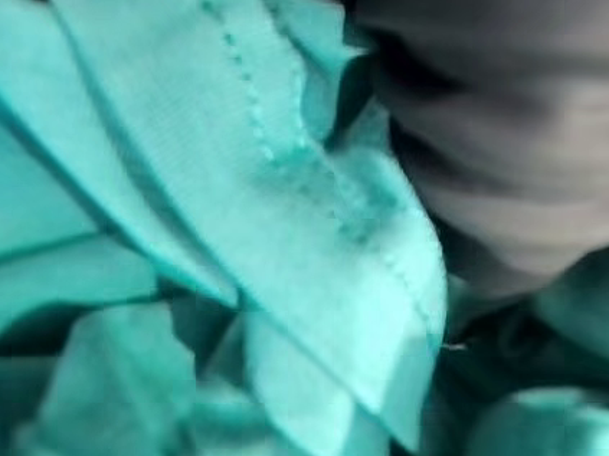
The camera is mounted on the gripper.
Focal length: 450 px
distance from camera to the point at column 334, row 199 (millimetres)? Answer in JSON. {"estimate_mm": 63}
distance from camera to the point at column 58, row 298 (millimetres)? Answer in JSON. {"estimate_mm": 61}
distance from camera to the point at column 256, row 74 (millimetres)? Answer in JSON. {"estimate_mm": 60}
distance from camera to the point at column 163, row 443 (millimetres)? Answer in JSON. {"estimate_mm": 56}
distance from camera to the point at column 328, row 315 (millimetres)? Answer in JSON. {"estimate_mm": 60}
